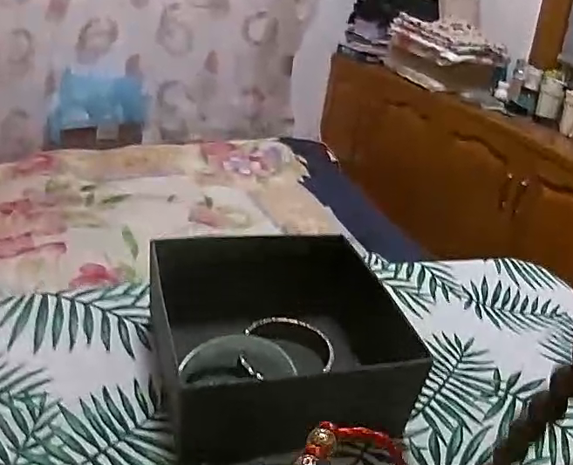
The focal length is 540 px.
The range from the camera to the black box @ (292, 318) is 0.4 m.
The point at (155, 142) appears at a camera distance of 2.1 m.
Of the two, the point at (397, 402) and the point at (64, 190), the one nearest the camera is the point at (397, 402).
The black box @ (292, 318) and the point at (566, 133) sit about 1.6 m from each other.
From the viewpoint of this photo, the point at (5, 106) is 1.8 m away.
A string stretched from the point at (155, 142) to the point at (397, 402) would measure 2.0 m.
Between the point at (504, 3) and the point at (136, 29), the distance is 1.4 m.
